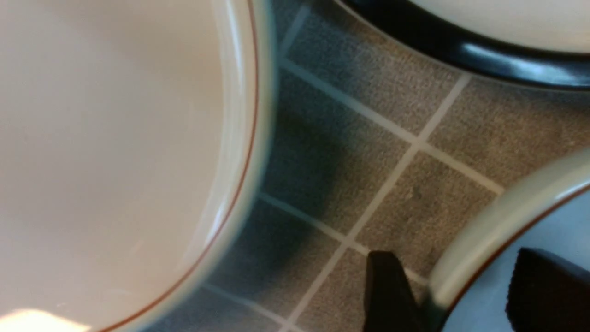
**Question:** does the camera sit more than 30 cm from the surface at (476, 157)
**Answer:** No.

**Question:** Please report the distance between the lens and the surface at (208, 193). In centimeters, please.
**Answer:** 11.1 cm.

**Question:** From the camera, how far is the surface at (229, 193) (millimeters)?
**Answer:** 109 mm.

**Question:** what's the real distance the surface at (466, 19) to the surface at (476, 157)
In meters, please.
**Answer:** 0.039 m.

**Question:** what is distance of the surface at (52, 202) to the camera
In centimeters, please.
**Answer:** 12.2 cm.

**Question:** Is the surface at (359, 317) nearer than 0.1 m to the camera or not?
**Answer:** No.

